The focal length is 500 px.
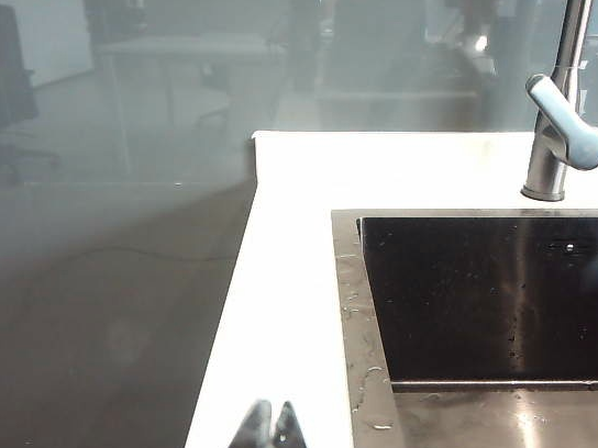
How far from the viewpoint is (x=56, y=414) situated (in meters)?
0.793

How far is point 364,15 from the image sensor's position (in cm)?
56.3

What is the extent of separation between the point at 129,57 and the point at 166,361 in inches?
16.96

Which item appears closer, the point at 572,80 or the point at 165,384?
the point at 572,80

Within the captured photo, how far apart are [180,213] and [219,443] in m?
0.449

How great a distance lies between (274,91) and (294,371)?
393mm

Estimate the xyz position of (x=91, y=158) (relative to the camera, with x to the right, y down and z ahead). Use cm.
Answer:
(-25.5, -8.1, 63.2)

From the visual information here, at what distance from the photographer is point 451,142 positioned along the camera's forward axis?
1.971ft

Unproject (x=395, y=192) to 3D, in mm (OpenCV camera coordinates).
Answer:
(113, -37, 581)

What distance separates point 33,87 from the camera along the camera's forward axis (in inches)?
23.52

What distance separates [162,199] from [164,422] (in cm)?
37.6

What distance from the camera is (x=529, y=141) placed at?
596 millimetres

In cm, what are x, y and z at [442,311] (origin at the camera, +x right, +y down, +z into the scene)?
(15.5, 9.5, 53.4)

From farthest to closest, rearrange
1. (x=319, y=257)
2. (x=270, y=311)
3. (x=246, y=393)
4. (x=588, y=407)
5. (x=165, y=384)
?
(x=165, y=384)
(x=588, y=407)
(x=319, y=257)
(x=270, y=311)
(x=246, y=393)

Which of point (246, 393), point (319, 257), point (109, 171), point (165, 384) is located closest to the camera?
point (246, 393)

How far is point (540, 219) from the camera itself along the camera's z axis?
493 millimetres

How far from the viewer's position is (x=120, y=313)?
0.721m

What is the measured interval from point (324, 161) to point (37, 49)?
34.9 centimetres

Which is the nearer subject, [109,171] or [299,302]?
[299,302]

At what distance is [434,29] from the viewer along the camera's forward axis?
568 millimetres

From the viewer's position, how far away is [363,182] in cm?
61.7

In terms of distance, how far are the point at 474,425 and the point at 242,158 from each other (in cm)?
40.4

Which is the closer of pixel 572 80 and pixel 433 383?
pixel 572 80
